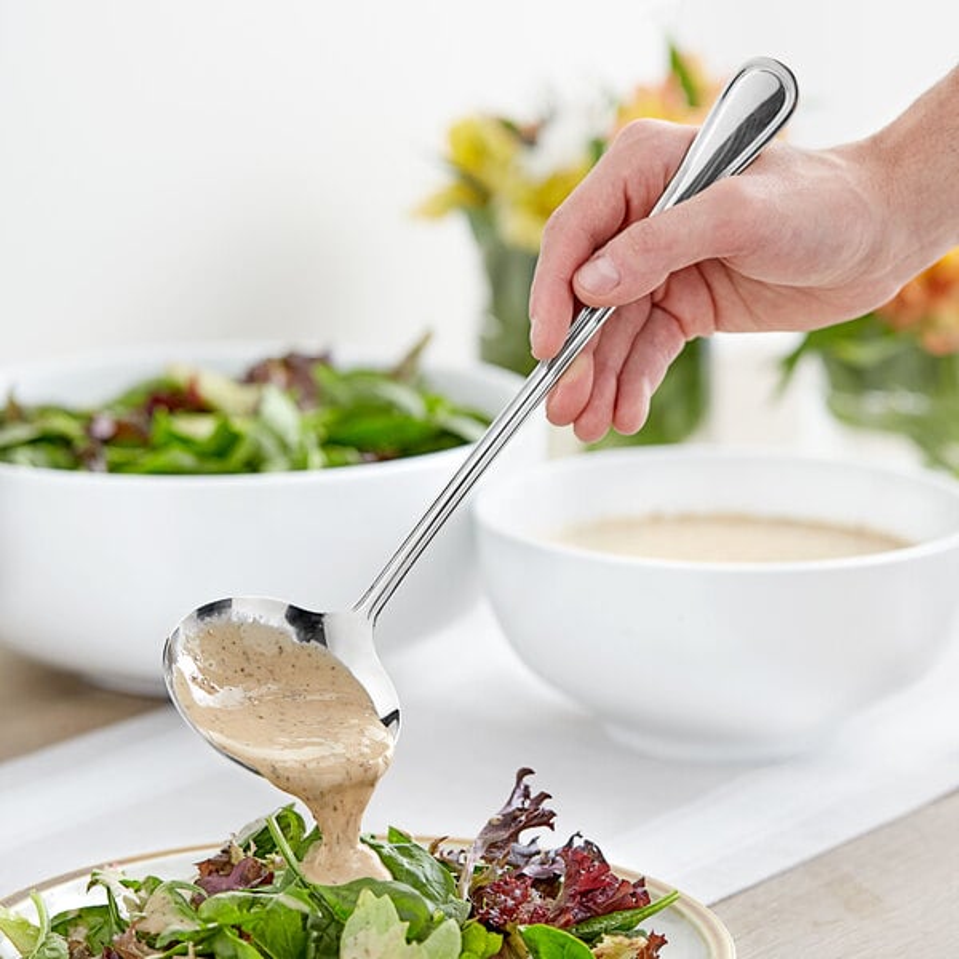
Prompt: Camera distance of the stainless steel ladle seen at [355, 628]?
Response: In camera coordinates, the stainless steel ladle seen at [355, 628] has a depth of 69.4 cm.

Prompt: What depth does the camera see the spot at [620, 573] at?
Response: The depth of the spot at [620, 573] is 77.2 cm.

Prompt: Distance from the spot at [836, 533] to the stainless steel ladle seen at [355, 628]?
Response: The stainless steel ladle seen at [355, 628] and the spot at [836, 533] are 23.2 cm apart.

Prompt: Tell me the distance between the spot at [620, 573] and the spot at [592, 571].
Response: The actual distance between the spot at [620, 573] and the spot at [592, 571] is close to 1.0 cm.

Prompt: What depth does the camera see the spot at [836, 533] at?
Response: Along the camera's viewing axis, the spot at [836, 533] is 86.1 cm out.

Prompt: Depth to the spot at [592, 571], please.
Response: The distance from the camera to the spot at [592, 571] is 77.7 cm.

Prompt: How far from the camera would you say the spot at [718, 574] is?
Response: The distance from the camera to the spot at [718, 574] comes out to 76.4 cm.

